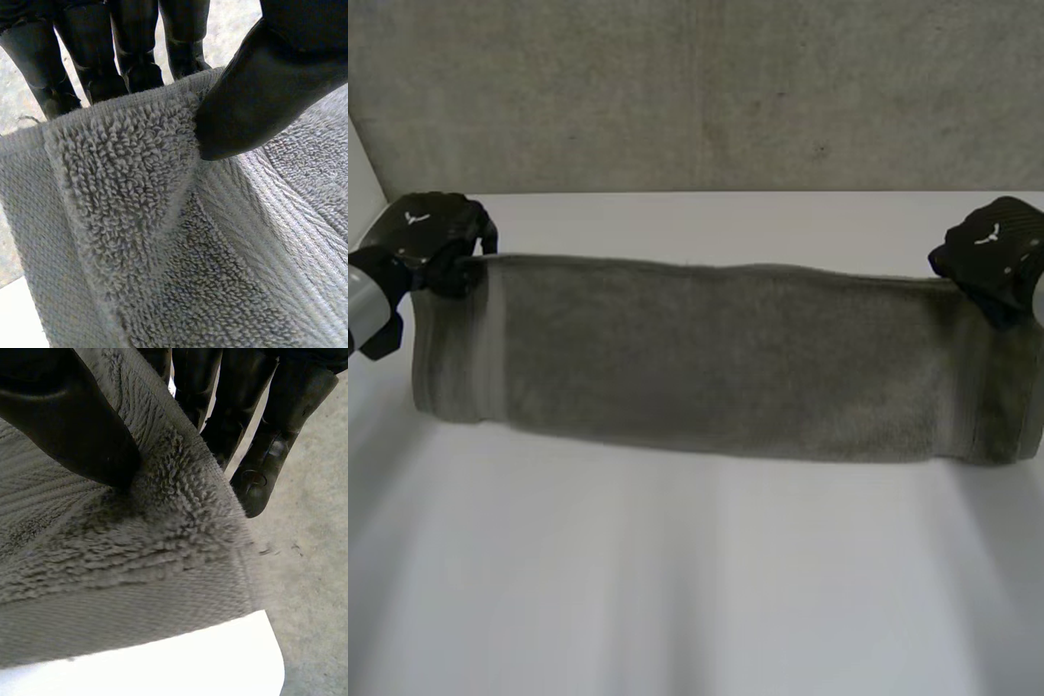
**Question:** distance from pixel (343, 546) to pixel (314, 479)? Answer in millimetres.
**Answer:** Pixel (343, 546) and pixel (314, 479) sit about 130 millimeters from each other.

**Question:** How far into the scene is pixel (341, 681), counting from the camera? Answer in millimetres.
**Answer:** The camera sees pixel (341, 681) at a depth of 564 millimeters.

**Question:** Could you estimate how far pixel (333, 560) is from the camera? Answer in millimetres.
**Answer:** The depth at pixel (333, 560) is 542 millimeters.

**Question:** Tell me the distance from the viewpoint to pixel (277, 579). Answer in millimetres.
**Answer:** The distance between the lens and pixel (277, 579) is 599 millimeters.

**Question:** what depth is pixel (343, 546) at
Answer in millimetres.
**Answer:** Along the camera's viewing axis, pixel (343, 546) is 530 millimeters out.

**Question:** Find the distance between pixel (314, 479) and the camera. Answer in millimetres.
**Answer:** Pixel (314, 479) has a depth from the camera of 538 millimeters.

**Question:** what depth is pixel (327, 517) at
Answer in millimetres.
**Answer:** Pixel (327, 517) has a depth from the camera of 537 millimeters.

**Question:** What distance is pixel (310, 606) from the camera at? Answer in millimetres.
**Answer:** The camera sees pixel (310, 606) at a depth of 573 millimeters.

